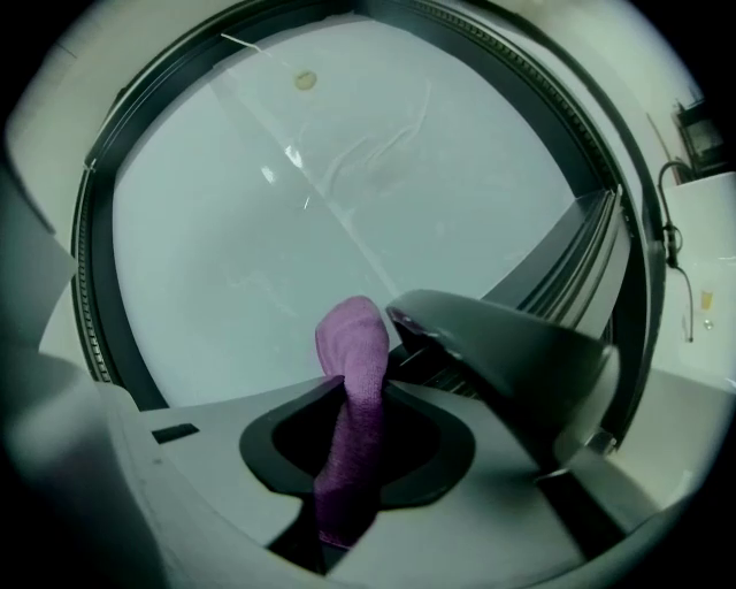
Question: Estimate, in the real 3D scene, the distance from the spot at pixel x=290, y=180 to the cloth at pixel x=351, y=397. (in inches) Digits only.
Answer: 7.9

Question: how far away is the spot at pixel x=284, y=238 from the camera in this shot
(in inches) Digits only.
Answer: 6.1

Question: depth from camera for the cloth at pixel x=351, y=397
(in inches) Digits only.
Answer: 3.7

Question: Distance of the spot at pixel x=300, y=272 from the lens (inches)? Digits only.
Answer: 6.2

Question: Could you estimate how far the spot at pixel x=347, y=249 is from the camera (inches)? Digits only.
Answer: 6.3

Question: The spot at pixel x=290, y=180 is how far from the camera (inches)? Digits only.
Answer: 6.0

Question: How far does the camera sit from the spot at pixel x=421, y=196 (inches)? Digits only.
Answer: 6.3

